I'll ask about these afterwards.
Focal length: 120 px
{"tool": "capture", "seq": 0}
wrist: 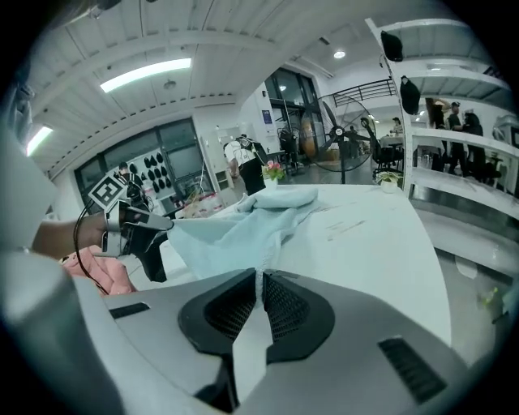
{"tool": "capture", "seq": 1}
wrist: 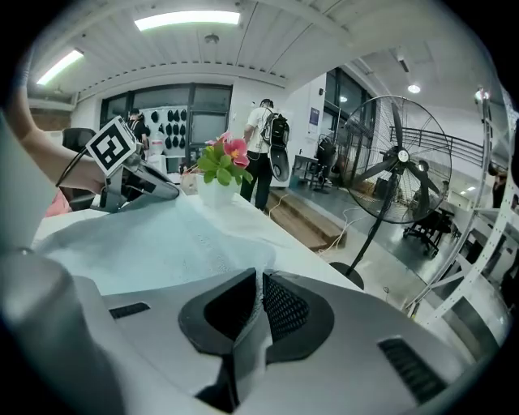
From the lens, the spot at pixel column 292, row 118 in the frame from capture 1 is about 8.0 feet away.
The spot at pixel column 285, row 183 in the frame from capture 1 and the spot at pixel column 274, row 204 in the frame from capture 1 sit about 2.7 feet from each other.
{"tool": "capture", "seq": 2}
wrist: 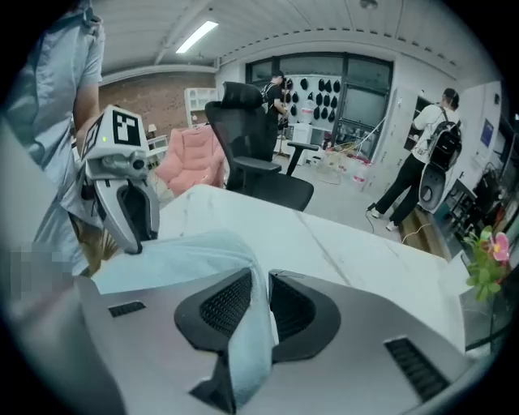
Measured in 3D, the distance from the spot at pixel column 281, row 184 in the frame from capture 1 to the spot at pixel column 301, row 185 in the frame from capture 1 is 2.5 feet.
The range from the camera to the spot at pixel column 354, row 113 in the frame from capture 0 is 2.6 feet.
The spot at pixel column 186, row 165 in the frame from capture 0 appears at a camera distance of 9.1 feet.
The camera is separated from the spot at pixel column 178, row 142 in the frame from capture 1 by 7.6 feet.
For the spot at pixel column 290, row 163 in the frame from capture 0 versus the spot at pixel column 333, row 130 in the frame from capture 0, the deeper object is the spot at pixel column 290, row 163 in the frame from capture 0.
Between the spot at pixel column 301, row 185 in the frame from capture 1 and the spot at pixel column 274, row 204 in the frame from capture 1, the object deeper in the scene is the spot at pixel column 301, row 185 in the frame from capture 1.
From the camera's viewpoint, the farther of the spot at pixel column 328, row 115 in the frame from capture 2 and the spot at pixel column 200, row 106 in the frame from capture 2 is the spot at pixel column 200, row 106 in the frame from capture 2.
